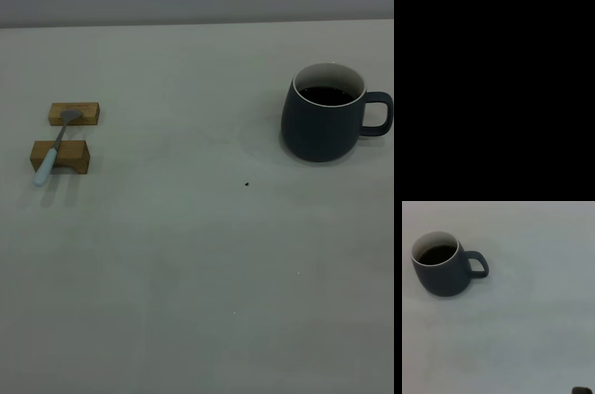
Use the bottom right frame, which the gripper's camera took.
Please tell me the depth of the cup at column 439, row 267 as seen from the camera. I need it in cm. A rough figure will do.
About 51 cm
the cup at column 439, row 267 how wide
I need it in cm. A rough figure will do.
About 9 cm
